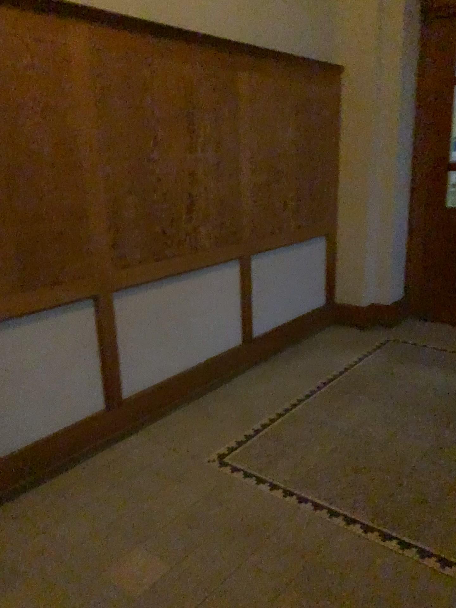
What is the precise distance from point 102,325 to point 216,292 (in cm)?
97

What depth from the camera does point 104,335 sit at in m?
2.77

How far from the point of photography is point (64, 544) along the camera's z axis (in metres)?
2.12

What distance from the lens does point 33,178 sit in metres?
2.30

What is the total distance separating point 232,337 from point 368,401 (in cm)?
103

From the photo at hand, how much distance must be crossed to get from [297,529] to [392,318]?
2.99 meters

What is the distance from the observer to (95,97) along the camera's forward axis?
249 centimetres

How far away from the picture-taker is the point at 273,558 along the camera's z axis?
201cm

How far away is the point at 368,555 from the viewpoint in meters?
2.01

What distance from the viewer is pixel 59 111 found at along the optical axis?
236cm

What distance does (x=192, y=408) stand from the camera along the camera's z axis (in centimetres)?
326

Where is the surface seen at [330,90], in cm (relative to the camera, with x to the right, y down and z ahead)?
(86, -172, 422)

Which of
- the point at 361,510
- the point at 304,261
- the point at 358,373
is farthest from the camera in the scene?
the point at 304,261

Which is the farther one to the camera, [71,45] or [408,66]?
[408,66]

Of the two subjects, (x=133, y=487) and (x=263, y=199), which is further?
(x=263, y=199)

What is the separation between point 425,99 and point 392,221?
3.47 feet

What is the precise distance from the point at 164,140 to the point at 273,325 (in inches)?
70.0

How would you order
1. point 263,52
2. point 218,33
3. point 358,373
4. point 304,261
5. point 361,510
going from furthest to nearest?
point 304,261 → point 358,373 → point 263,52 → point 218,33 → point 361,510

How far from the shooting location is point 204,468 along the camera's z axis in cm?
263

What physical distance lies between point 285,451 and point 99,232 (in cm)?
153

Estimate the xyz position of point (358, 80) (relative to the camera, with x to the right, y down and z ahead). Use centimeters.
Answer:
(110, -181, 424)

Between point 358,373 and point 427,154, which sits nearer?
point 358,373

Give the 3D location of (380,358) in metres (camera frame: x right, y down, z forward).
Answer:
(1.20, 0.48, 3.97)
